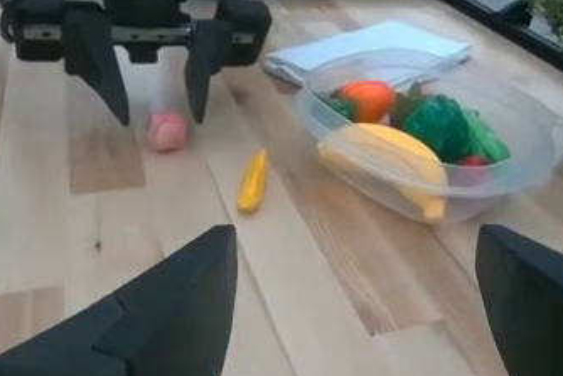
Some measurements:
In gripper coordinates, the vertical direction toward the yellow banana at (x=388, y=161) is down.
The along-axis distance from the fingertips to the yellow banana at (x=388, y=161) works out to 21.6 centimetres.
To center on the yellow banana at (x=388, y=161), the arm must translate right.
